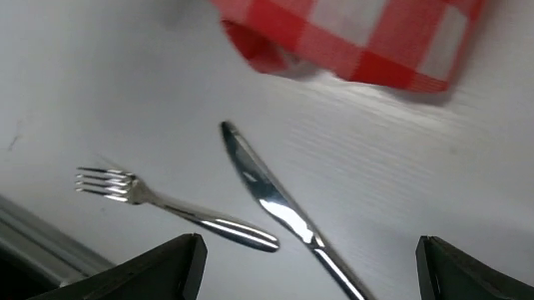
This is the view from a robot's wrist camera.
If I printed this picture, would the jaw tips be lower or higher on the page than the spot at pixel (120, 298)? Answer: In the picture, the jaw tips appear higher than the spot at pixel (120, 298).
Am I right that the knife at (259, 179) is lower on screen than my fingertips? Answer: No.
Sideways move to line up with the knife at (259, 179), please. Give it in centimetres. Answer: My estimate is 4.2 cm to the left.
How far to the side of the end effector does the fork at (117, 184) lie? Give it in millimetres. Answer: Looks like 180 mm to the left.
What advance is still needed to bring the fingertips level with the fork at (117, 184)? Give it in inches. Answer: That'd be 5.8 in.
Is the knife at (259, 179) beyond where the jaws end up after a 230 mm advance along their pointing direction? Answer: No.
